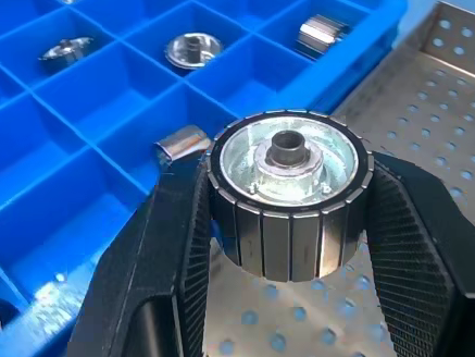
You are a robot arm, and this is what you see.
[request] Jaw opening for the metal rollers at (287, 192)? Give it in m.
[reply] 0.029 metres
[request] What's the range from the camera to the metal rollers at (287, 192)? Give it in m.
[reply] 0.083 metres
